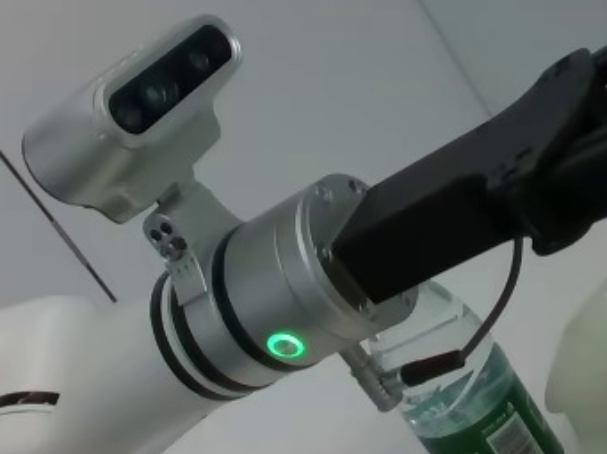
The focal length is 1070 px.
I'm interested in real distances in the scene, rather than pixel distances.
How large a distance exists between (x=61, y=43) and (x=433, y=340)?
487 mm

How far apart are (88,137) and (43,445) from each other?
137mm

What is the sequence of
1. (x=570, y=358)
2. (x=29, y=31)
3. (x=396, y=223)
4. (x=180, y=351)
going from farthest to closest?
(x=29, y=31) > (x=570, y=358) > (x=180, y=351) > (x=396, y=223)

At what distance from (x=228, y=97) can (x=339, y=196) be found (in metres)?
0.53

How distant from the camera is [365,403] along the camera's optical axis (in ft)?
2.57

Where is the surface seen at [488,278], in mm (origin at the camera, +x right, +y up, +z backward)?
(145, -40, -843)

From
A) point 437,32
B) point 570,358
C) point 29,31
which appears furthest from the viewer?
point 437,32

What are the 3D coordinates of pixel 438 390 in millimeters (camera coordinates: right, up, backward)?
(65, -78, -518)

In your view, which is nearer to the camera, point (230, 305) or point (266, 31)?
point (230, 305)

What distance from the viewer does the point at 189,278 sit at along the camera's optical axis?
0.43 meters

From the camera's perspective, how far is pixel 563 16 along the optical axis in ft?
2.58

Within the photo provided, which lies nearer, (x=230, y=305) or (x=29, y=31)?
(x=230, y=305)

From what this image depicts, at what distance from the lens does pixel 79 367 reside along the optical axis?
45.8 centimetres

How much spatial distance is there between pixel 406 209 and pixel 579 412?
220mm

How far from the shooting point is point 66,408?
0.46 m

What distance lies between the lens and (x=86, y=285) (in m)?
0.90

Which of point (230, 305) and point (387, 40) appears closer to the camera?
point (230, 305)

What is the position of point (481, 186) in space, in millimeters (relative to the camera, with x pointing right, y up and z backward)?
(59, 13, -354)

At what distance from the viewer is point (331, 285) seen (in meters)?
0.39

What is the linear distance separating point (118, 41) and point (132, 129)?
0.51 metres

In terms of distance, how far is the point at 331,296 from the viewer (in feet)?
1.28

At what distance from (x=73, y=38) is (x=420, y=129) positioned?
1.050ft

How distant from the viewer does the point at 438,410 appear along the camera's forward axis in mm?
520
